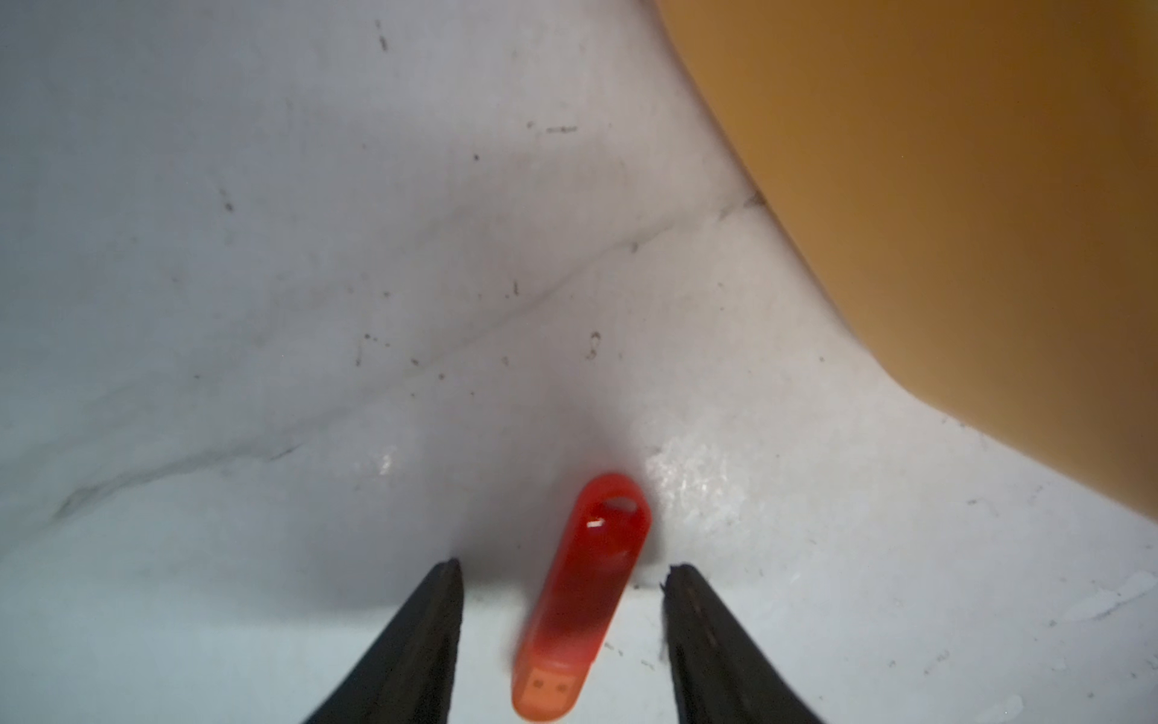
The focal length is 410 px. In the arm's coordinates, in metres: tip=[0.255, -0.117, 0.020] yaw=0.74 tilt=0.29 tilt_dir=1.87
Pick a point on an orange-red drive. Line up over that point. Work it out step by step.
Orange-red drive: at (608, 523)
Where the gripper would land: (572, 586)
Offset right in the picture ≈ 0.008 m
Offset up in the picture ≈ 0.016 m
Picture right, in the arm's axes = (cos(yaw), sin(yaw)) = (cos(0.74), sin(0.74)) = (0.738, 0.674)
Picture up, in the arm's axes = (-sin(yaw), cos(yaw)) = (-0.674, 0.738)
Move = offset right * picture right + offset up * picture up = 0.008 * (0.738, 0.674) + 0.016 * (-0.674, 0.738) = (-0.005, 0.017) m
New position = tip + move = (0.255, -0.117) + (-0.005, 0.017) = (0.250, -0.100) m
Distance to move = sqrt((-0.005)^2 + 0.017^2) = 0.018 m
Lined up before moving (within 0.02 m)? 0.018 < 0.02, so yes
